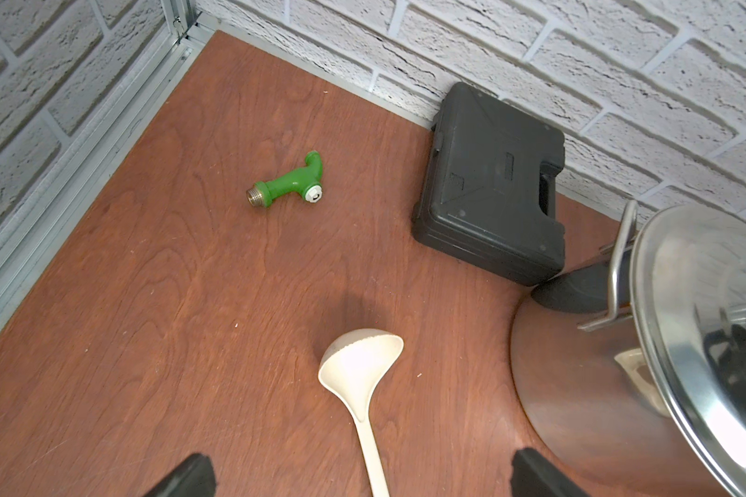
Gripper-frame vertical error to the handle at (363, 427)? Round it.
down 18 cm
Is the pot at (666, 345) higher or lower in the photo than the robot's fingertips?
higher
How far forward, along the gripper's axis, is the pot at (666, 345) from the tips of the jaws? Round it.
12 cm
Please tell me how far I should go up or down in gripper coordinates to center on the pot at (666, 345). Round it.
down 5 cm
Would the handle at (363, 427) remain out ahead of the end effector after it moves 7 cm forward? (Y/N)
Y
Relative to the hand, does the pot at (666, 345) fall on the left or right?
right
